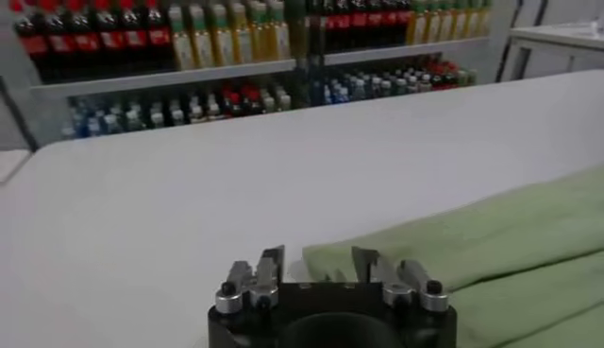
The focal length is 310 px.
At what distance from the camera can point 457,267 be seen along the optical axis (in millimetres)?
255

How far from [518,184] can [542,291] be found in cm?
17.1

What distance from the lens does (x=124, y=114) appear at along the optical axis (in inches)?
46.36

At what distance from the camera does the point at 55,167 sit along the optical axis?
417mm

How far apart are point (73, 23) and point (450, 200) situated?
3.905ft

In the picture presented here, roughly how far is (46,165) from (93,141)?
0.071m

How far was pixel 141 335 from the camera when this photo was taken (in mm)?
222

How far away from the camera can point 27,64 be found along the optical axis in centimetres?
99.0

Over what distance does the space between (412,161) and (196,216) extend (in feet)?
0.922

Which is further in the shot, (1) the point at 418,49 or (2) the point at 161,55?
(1) the point at 418,49

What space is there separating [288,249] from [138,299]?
0.129 meters

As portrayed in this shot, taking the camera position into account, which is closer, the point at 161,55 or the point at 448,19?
the point at 161,55

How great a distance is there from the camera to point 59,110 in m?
1.121

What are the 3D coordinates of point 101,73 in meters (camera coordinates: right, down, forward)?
(-0.684, -0.359, 1.051)

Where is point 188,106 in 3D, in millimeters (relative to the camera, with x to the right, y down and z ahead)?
(-472, -300, 1286)

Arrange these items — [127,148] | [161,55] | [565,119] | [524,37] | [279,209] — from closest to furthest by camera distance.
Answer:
[279,209] → [127,148] → [565,119] → [161,55] → [524,37]

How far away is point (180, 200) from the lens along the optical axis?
13.90 inches

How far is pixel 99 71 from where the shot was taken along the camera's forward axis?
41.36 inches

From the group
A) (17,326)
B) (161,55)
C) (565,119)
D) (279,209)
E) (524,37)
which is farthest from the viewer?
(524,37)

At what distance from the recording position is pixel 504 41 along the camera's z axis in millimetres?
1429

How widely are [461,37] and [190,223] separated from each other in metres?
1.577

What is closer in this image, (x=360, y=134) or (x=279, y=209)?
(x=279, y=209)

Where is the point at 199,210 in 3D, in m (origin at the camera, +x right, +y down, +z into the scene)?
(-0.112, 0.034, 0.338)
